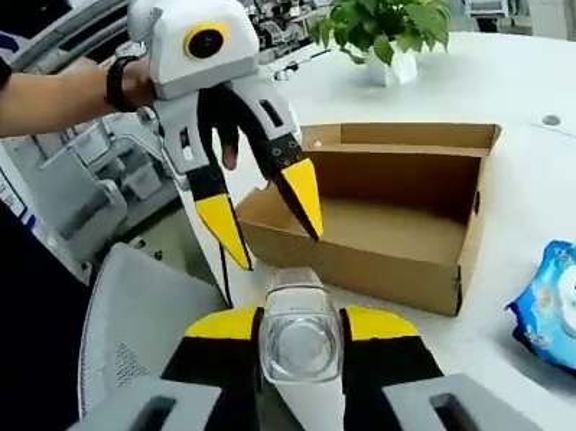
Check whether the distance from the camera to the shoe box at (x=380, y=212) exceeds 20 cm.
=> Yes
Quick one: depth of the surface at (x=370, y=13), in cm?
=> Approximately 56.9 cm
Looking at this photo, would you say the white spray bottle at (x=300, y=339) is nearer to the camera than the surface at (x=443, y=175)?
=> Yes
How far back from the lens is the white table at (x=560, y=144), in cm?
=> Approximately 33.0 cm
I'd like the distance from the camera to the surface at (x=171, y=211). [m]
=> Approximately 2.501 m
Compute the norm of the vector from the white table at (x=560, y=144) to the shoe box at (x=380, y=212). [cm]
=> Approximately 33.0 cm
